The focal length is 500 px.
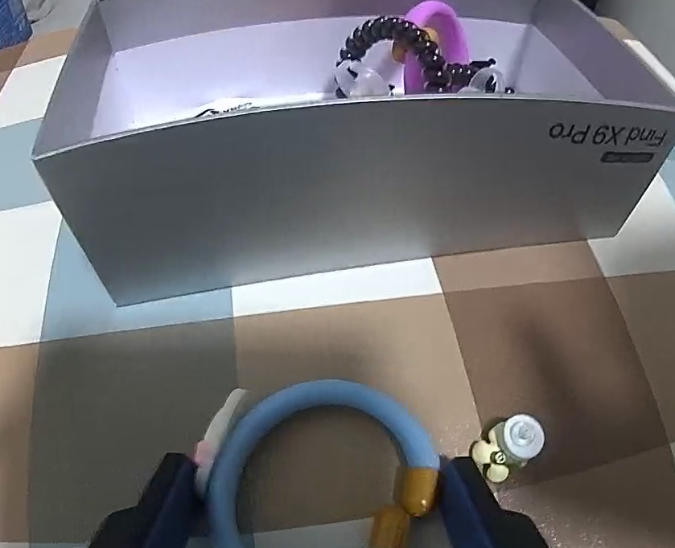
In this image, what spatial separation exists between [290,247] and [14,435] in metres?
0.10

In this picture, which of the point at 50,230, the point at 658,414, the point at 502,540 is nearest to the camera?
the point at 502,540

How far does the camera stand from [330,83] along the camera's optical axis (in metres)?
0.20

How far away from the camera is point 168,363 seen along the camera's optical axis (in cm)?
13.2

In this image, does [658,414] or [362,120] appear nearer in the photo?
[362,120]

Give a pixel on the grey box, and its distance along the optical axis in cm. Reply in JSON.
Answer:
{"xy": [318, 200], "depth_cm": 12.6}

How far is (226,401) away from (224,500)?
0.03m

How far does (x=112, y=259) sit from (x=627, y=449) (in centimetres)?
15.7

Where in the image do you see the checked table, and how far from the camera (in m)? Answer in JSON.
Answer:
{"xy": [640, 312], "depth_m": 0.150}

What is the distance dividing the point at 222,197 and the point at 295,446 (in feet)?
0.21

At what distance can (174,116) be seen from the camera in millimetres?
192

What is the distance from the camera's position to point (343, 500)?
11.3 centimetres

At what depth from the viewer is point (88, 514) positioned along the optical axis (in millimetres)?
106

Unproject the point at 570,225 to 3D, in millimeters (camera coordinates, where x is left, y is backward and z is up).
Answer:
(-79, -157, 19)

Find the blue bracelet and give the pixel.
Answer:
[323, 495]

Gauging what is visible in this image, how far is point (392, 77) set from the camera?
20.1 centimetres

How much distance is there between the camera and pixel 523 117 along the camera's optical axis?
0.11 metres

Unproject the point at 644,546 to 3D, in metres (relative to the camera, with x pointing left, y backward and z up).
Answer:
(-0.089, -0.105, -0.073)

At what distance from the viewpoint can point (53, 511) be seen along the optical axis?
10.5cm

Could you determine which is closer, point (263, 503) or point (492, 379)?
point (263, 503)
